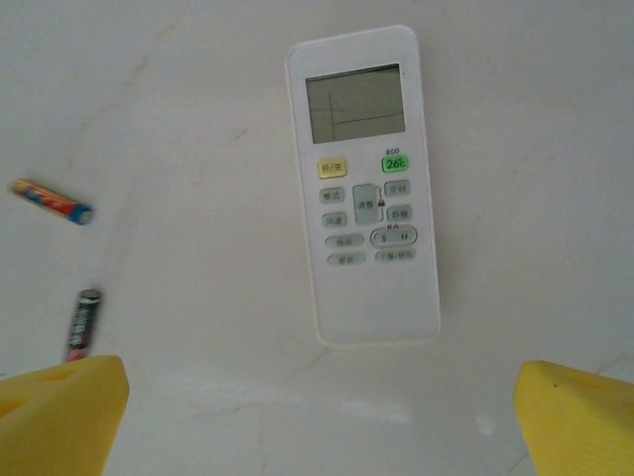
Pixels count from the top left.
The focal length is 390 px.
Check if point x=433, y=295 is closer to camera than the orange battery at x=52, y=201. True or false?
true

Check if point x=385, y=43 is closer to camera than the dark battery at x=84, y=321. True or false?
true

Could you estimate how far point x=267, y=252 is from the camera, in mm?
Around 188 millimetres.

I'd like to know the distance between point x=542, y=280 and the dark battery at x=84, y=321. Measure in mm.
That's roughly 228 millimetres.

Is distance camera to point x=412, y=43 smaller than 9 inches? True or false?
true

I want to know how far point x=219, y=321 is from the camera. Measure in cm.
That's 19.7 centimetres.

